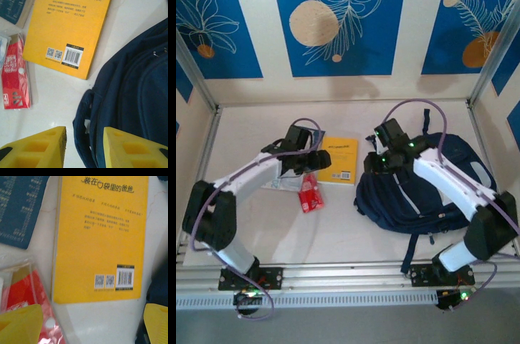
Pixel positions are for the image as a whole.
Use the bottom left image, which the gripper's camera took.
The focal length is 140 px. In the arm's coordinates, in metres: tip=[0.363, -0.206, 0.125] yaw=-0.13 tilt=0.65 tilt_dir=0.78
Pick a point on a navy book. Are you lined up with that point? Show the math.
Navy book: at (11, 205)
Where the gripper would land if it went straight down: (65, 289)
Error right in the picture ≈ -0.059 m
Error up in the picture ≈ 0.095 m
Picture right, in the arm's axes = (cos(yaw), sin(yaw)) = (cos(-0.13), sin(-0.13)) = (0.992, -0.130)
Picture up, in the arm's axes = (-sin(yaw), cos(yaw)) = (0.130, 0.992)
Move = error right · picture right + error up · picture up = -0.059 · (0.992, -0.130) + 0.095 · (0.130, 0.992) = (-0.046, 0.102) m
Goal = tip + move = (0.363, -0.206) + (-0.046, 0.102) = (0.317, -0.104) m
Length of the move = √((-0.046)² + 0.102²) = 0.112 m
Lined up (within 0.02 m)? 0.112 ≥ 0.02, so no
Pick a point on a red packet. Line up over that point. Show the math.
Red packet: at (22, 293)
Where the gripper would land if it went straight down: (65, 289)
Error right in the picture ≈ -0.047 m
Error up in the picture ≈ -0.002 m
Picture right, in the arm's axes = (cos(yaw), sin(yaw)) = (cos(-0.13), sin(-0.13)) = (0.992, -0.130)
Picture up, in the arm's axes = (-sin(yaw), cos(yaw)) = (0.130, 0.992)
Move = error right · picture right + error up · picture up = -0.047 · (0.992, -0.130) + (-0.002) · (0.130, 0.992) = (-0.047, 0.004) m
Goal = tip + move = (0.363, -0.206) + (-0.047, 0.004) = (0.316, -0.202) m
Length of the move = √((-0.047)² + 0.004²) = 0.047 m
Lined up to begin with (within 0.02 m)? 0.047 ≥ 0.02, so no
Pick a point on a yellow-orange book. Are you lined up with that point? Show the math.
Yellow-orange book: at (99, 235)
Where the gripper would land if it went straight down: (65, 289)
Error right in the picture ≈ 0.047 m
Error up in the picture ≈ 0.069 m
Picture right, in the arm's axes = (cos(yaw), sin(yaw)) = (cos(-0.13), sin(-0.13)) = (0.992, -0.130)
Picture up, in the arm's axes = (-sin(yaw), cos(yaw)) = (0.130, 0.992)
Move = error right · picture right + error up · picture up = 0.047 · (0.992, -0.130) + 0.069 · (0.130, 0.992) = (0.056, 0.062) m
Goal = tip + move = (0.363, -0.206) + (0.056, 0.062) = (0.419, -0.144) m
Length of the move = √(0.056² + 0.062²) = 0.084 m
Lined up (within 0.02 m)? 0.084 ≥ 0.02, so no
